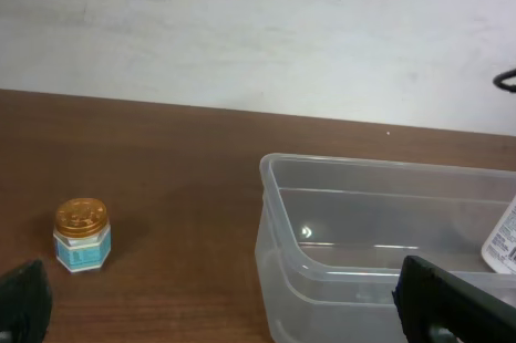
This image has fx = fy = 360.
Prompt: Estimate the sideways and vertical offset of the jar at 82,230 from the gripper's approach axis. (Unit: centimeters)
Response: It's 11.0 centimeters left and 10.4 centimeters down.

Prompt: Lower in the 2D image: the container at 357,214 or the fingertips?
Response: The fingertips are lower in the 2D image.

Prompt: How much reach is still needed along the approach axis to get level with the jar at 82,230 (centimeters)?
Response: That'd be 14.9 centimeters.

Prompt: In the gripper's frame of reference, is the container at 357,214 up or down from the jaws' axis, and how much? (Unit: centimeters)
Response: Shift 13.8 centimeters down.

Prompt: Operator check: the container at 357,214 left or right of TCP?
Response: I'm going with right.

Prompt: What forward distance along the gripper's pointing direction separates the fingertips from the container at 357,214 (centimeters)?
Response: Estimated 21.7 centimeters.

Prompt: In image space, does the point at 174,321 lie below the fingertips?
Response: Yes.

